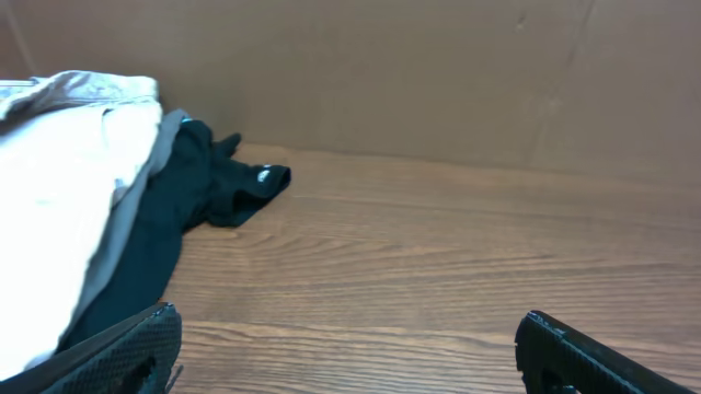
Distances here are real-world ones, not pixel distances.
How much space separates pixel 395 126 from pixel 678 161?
542 mm

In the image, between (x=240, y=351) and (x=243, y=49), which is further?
(x=243, y=49)

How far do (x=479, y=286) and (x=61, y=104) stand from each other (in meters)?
0.53

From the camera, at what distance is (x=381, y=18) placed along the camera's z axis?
0.51 meters

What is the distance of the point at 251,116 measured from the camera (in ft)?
1.91

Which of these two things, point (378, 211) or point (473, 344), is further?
point (378, 211)

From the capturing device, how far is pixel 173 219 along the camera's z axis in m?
0.35

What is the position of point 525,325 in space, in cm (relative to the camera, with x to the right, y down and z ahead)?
(4.6, 3.4, 9.3)

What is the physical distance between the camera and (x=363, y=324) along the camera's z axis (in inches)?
12.09

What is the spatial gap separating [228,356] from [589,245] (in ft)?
1.48

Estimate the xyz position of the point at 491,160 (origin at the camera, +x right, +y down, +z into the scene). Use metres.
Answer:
(0.253, -0.069, 0.645)

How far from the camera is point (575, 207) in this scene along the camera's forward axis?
547 millimetres

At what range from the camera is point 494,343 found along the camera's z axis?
1.006 ft

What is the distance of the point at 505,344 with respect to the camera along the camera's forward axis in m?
0.31

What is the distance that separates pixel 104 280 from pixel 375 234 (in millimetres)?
267

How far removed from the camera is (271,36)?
0.52 metres

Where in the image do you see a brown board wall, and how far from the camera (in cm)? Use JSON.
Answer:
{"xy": [438, 77], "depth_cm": 55.8}

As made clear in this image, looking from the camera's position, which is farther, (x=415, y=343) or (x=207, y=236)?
(x=207, y=236)
